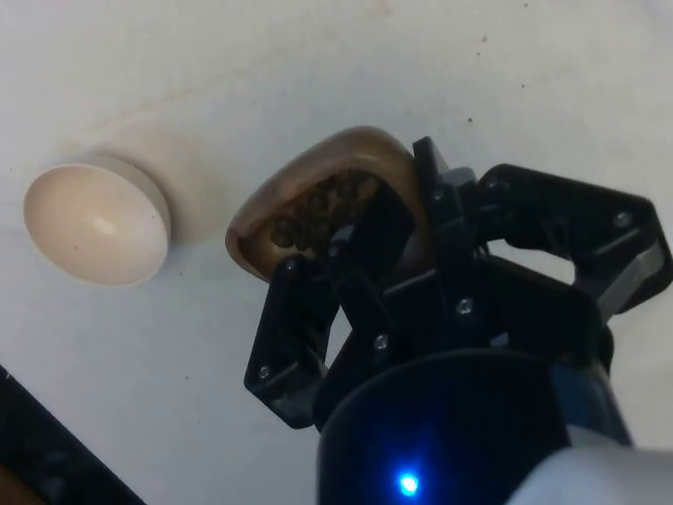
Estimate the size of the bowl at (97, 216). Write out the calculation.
Physical size: about 12.0 cm
Edge pixels: (24, 220), (169, 220)
Size in pixels = 169 - 24 = 145 px
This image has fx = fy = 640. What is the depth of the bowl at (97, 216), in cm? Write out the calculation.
Distance from the camera = focal length * physical size / size in pixels = 640 * 12.0 / 145 = 53.0 cm
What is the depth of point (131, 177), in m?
0.509
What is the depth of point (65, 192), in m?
0.543
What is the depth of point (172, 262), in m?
0.601
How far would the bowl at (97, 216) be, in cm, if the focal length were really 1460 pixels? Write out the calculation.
Distance from the camera = focal length * physical size / size in pixels = 1460 * 12.0 / 145 = 120.8 cm
